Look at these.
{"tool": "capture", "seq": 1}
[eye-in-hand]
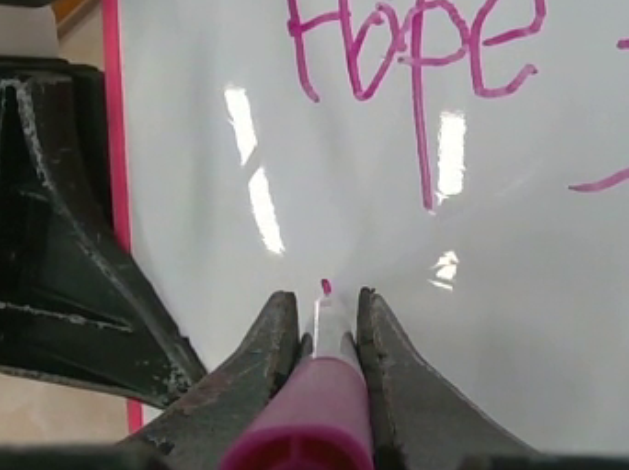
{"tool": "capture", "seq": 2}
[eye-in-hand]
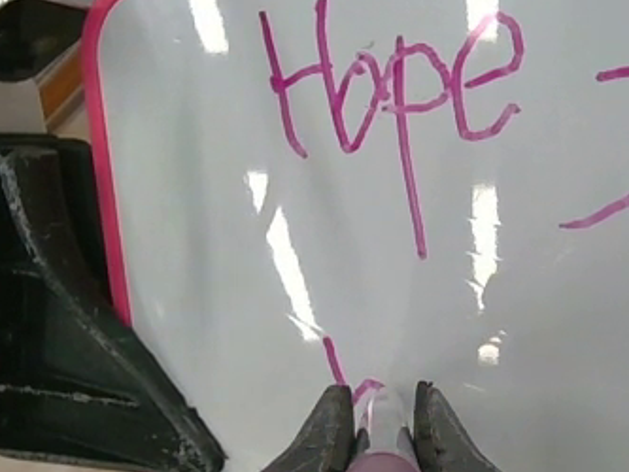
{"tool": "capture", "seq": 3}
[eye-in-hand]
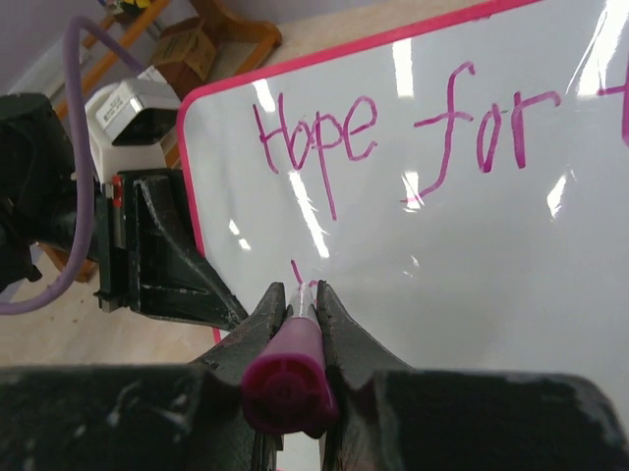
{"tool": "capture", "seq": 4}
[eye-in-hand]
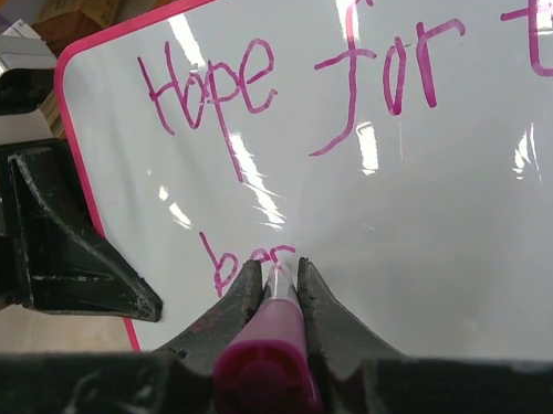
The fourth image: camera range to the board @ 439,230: 18.3 centimetres
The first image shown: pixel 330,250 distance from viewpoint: 21.9 centimetres
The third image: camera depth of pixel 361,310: 22.1 centimetres
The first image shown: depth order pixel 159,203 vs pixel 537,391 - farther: pixel 159,203
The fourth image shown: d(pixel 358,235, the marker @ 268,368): 14.1 centimetres
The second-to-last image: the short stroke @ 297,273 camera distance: 23.9 centimetres
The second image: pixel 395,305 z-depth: 21.3 centimetres
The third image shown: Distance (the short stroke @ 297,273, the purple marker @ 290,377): 17.4 centimetres
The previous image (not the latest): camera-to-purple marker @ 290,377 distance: 6.5 centimetres
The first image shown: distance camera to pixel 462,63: 19.4 centimetres
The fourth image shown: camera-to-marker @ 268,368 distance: 6.5 centimetres
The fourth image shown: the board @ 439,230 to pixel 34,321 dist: 44.6 centimetres
